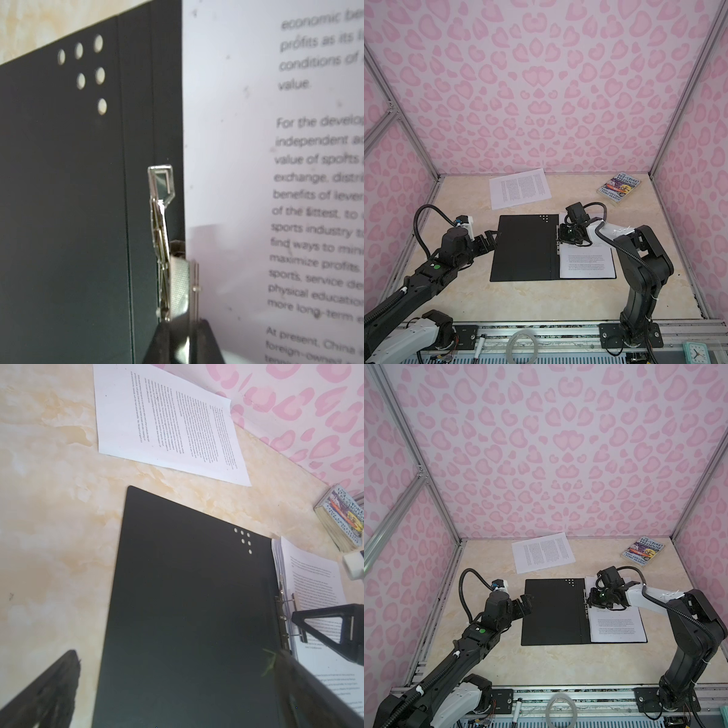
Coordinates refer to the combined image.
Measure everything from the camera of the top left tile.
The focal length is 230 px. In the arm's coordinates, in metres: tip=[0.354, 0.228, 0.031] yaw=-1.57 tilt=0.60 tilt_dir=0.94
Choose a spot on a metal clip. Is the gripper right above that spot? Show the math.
Metal clip: at (161, 210)
Spot straight below the gripper: (179, 333)
Gap right in the picture ≈ -0.011 m
Gap up in the picture ≈ 0.047 m
Picture right, in the arm's axes = (cos(yaw), sin(yaw)) = (cos(-1.57), sin(-1.57)) = (0.001, -1.000)
Picture up, in the arm's axes = (-sin(yaw), cos(yaw)) = (1.000, 0.001)
Move = gap right · picture right + gap up · picture up = -0.011 · (0.001, -1.000) + 0.047 · (1.000, 0.001) = (0.047, 0.011) m
Target = tip + move = (0.354, 0.228) + (0.047, 0.011) = (0.401, 0.239) m
Distance to move = √(0.047² + 0.011²) = 0.048 m
Lined up (within 0.02 m)? 0.048 ≥ 0.02, so no
